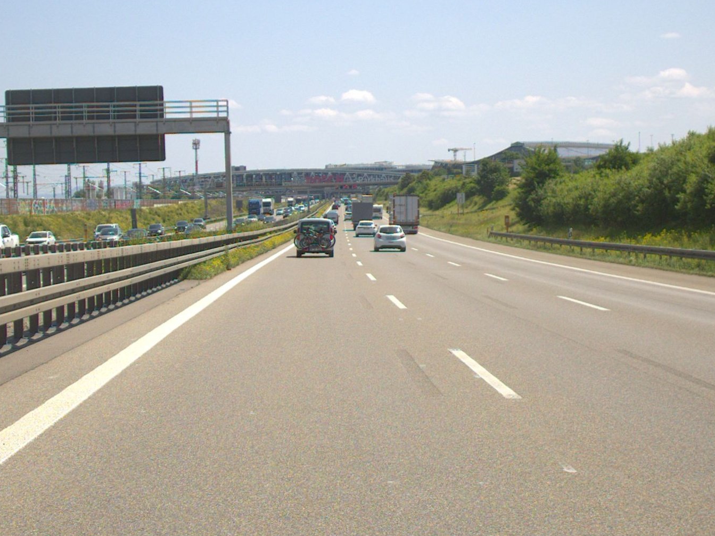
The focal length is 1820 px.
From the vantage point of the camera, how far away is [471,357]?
2135cm

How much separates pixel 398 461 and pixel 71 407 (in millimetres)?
4263

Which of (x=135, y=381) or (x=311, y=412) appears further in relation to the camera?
(x=135, y=381)

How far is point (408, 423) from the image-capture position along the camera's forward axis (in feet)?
47.1

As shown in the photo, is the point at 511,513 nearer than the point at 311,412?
Yes

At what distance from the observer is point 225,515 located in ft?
31.8

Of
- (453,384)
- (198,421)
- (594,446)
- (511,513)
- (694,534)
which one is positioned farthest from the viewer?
(453,384)

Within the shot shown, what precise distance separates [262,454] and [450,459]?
1.26 metres

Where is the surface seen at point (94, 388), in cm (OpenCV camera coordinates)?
(-249, 113, 1720)

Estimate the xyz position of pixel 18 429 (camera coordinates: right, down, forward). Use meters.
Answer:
(-2.54, 1.20, 13.67)

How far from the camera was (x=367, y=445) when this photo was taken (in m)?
12.8

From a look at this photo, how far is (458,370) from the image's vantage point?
64.2ft

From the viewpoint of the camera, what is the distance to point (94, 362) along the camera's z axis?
20420mm

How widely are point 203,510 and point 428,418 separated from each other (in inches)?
200

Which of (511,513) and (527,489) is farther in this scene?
(527,489)

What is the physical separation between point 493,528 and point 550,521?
1.29ft

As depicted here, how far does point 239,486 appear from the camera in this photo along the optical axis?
35.8 feet

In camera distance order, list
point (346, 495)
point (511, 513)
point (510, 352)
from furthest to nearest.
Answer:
point (510, 352), point (346, 495), point (511, 513)

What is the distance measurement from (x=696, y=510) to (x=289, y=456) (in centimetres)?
322

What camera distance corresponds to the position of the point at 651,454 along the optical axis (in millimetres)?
12431

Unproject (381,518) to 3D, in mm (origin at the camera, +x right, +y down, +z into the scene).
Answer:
(129, 1317, 9670)

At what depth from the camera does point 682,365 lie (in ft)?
66.1

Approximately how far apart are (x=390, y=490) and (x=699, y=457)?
275 cm
